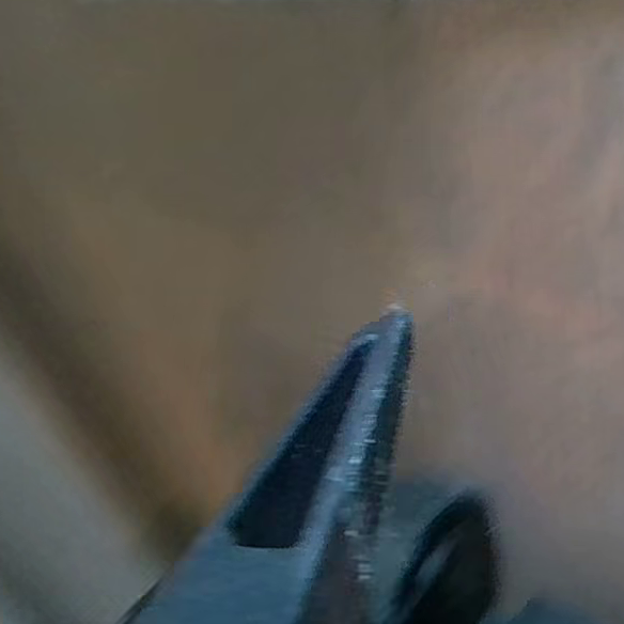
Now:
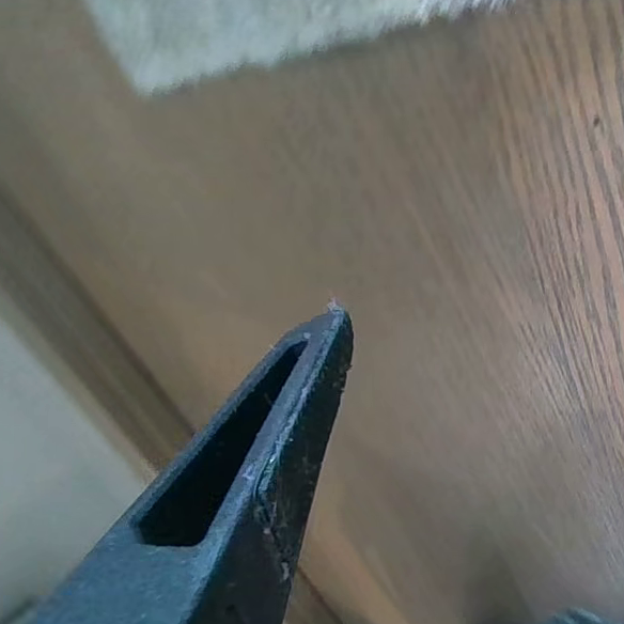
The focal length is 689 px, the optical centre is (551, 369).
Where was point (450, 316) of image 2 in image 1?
[351, 220]
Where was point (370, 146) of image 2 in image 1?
[302, 77]
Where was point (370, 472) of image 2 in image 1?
[252, 367]
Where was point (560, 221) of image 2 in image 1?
[447, 150]
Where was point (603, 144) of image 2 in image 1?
[482, 99]
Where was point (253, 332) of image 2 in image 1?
[151, 230]
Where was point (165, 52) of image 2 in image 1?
out of view
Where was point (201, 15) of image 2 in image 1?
out of view
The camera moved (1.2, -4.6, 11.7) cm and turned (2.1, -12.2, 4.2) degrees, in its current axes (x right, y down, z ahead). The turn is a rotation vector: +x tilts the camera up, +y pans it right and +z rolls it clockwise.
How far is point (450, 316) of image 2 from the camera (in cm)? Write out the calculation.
Same point in image 1: (351, 220)
Lens distortion: small
With the camera's turn undone = (351, 220) rotated by (-2.1, 12.2, -4.2) degrees = (495, 261)
Disparity in y = 261 − 316 = -55 px
Pixels from centre = 261 − 369 = -108 px
Depth = (focal length × move down − pixels from centre × move ahead) ÷ disparity = (689 × (-4.6) − (-108) × 11.7) ÷ (-55) = (-3169.4 − (-1263.6)) ÷ (-55) = -1905.8 ÷ (-55) = 34.7 cm
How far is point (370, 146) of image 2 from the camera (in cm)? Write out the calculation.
Same point in image 1: (302, 77)
Lens distortion: small
With the camera's turn undone = (302, 77) rotated by (-2.1, 12.2, -4.2) degrees = (442, 133)
Disparity in x = 442 − 370 = 72 px
Pixels from centre = 442 − 551 = -109 px
Depth = (focal length × move right − pixels from centre × move ahead) ÷ disparity = (689 × 1.2 − (-109) × 11.7) ÷ 72 = (826.8 − (-1275.3)) ÷ 72 = 2102.1 ÷ 72 = 29.2 cm
